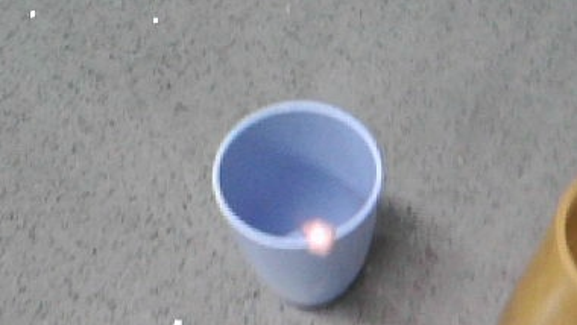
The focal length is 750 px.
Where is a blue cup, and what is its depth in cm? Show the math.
Location: (299, 163)
Opposite edges: (262, 110), (353, 280)
Size in pixels = sqrt((353 - 262)^2 + (280 - 110)^2) = 193 px
Actual size: about 10.1 cm
Depth = focal length * actual size / size in pixels = 750 * 10.1 / 193 = 39.2 cm
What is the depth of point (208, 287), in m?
0.433
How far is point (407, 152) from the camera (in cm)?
47.3
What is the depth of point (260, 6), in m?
0.524
